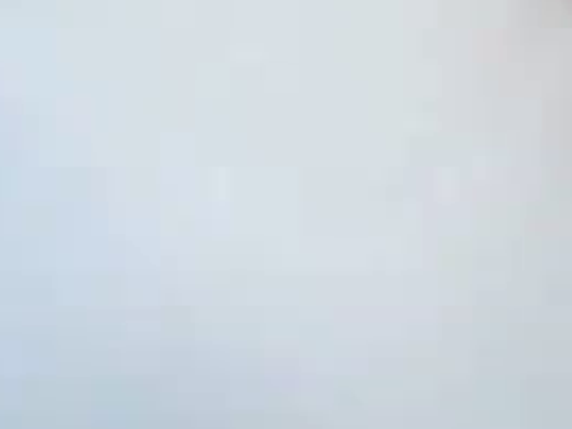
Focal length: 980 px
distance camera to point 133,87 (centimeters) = 22
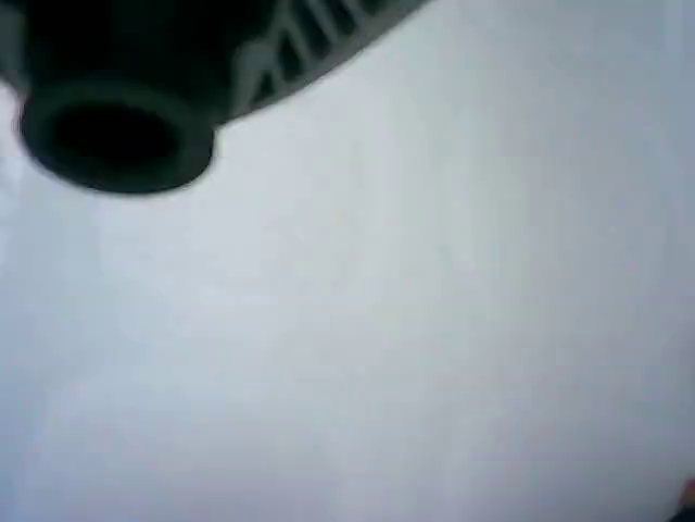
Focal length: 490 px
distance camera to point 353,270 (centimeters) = 22
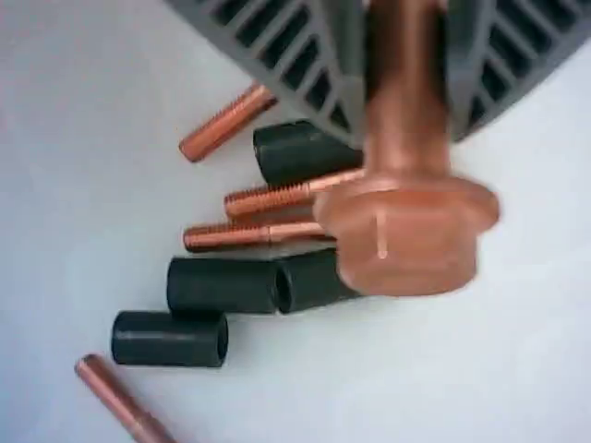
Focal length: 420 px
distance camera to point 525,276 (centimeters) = 30
